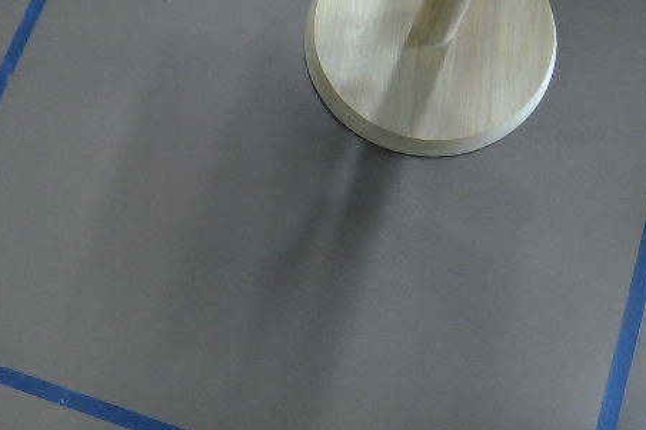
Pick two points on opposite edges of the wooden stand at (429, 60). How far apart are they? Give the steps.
True size ≈ 14.7 cm
Edge pixels: (306, 60), (553, 60)
Apparent size = 553 - 306 = 247 px
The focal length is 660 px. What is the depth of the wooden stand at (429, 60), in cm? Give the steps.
Distance from the camera = focal length * true size / apparent size = 660 * 14.7 / 247 = 39.3 cm
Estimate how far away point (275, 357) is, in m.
0.373
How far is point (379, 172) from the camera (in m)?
0.393
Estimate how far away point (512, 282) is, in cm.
37.8
